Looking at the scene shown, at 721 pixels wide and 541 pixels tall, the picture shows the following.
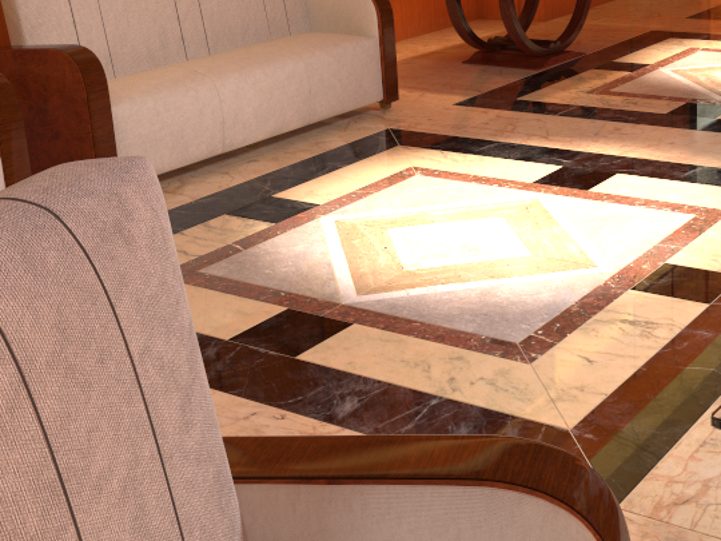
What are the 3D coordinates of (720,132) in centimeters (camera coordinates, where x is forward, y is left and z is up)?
(486, -152, 58)

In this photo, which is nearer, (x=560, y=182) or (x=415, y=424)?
(x=415, y=424)

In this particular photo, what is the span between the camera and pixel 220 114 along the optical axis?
479 centimetres

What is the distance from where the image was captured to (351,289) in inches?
138

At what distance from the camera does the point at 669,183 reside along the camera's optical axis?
13.9ft

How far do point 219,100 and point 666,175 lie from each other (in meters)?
1.80

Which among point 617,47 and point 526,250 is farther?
point 617,47

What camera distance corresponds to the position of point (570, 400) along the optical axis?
2.74 m

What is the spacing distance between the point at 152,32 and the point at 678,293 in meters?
2.67

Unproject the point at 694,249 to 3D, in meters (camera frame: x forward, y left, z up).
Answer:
(3.59, -1.03, 0.06)

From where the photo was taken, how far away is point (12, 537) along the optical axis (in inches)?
38.6

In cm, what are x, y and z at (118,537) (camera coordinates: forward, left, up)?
(110, 21, -23)

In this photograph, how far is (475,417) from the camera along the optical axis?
107 inches

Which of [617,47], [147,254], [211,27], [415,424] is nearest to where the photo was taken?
[147,254]

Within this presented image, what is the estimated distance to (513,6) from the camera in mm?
6162

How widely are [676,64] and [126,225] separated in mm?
5538

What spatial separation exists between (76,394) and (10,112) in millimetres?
3042

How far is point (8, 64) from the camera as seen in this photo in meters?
4.51

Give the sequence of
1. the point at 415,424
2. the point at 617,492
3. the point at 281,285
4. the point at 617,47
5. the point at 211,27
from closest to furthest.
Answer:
1. the point at 617,492
2. the point at 415,424
3. the point at 281,285
4. the point at 211,27
5. the point at 617,47

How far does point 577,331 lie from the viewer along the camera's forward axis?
309 cm

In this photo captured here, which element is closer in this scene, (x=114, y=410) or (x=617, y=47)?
(x=114, y=410)

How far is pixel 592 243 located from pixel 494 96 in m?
2.24

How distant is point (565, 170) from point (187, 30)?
1.78 metres
